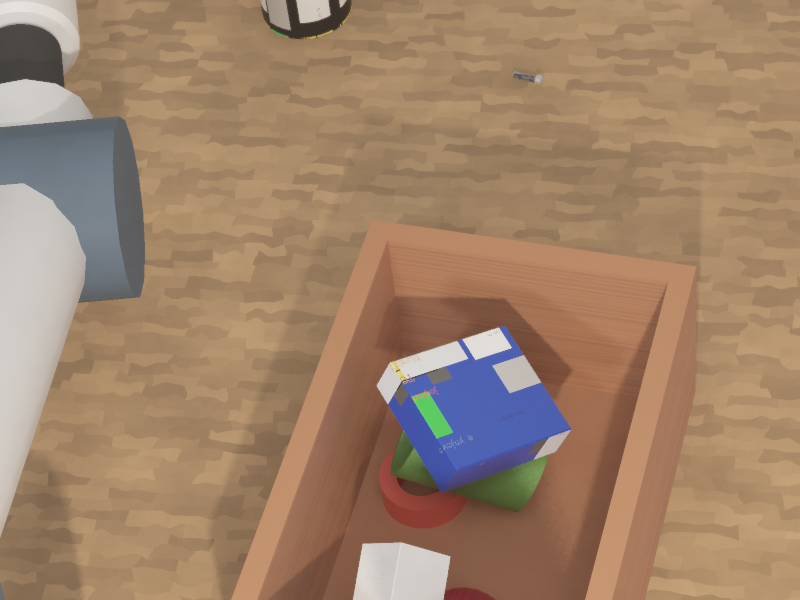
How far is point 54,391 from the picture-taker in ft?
5.10

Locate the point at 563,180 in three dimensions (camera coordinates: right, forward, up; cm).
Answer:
(11.1, 163.5, 8.1)

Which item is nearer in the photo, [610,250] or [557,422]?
[557,422]

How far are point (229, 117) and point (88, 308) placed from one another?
0.629ft

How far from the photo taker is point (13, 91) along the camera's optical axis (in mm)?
1363

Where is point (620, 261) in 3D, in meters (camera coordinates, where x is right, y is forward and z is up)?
(0.131, 1.425, 0.023)

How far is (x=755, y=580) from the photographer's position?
1414 millimetres

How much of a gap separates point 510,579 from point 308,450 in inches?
6.28

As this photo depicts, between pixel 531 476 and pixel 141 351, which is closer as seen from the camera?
pixel 531 476

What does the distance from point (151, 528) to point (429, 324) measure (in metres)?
0.21

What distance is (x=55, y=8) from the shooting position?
4.681 feet

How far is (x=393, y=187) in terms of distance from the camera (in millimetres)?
1645

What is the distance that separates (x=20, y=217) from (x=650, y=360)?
0.37 meters

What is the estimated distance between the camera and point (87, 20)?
5.847 feet

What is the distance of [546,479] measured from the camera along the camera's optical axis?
147.1 cm

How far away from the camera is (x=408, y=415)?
1368 mm

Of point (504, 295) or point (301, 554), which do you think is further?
point (504, 295)
